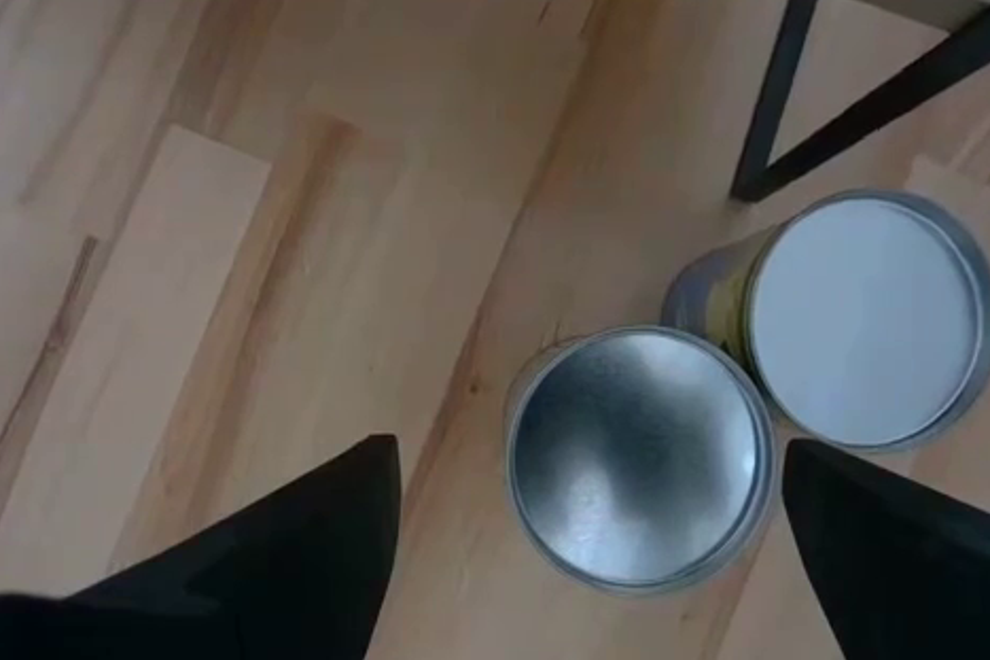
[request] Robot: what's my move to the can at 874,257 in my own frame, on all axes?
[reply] 7.6 cm right, 1.9 cm up and 7.9 cm forward
